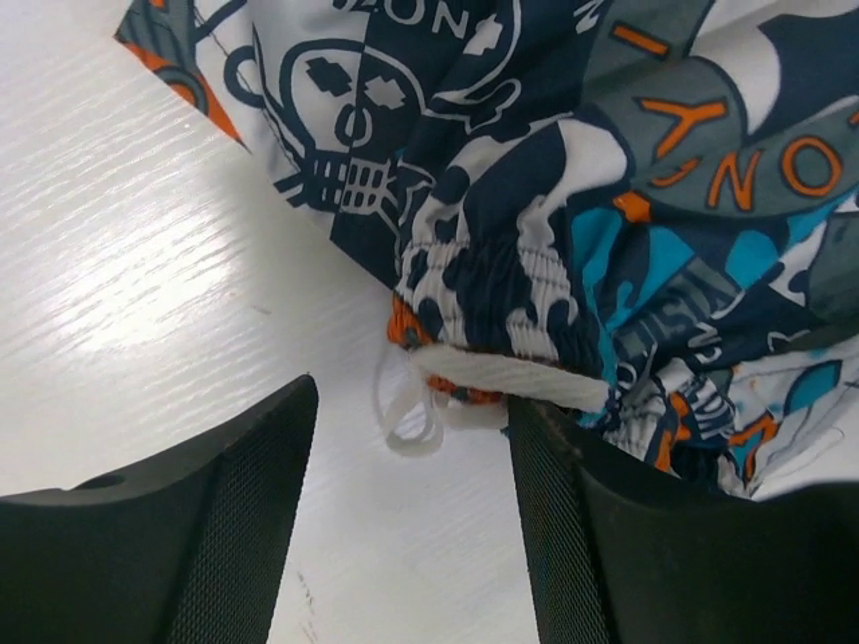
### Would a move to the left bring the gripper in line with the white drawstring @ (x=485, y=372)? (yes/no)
no

